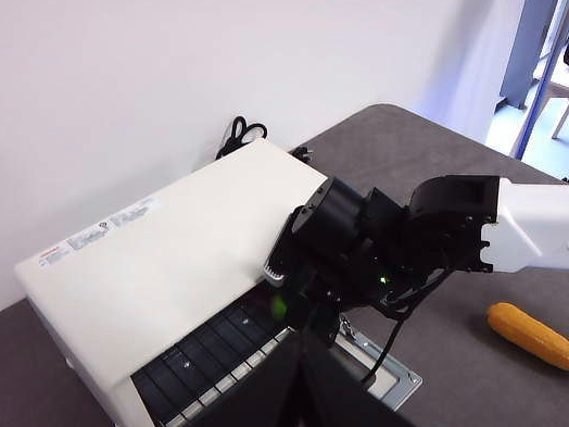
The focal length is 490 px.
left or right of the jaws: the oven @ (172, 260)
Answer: left
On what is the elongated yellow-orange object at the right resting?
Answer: On the dark grey surface.
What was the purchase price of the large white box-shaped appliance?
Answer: The purchase price cannot be determined from the photo.
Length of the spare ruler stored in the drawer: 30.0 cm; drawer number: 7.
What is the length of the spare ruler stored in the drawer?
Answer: 30.0 cm.
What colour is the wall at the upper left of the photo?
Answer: White.
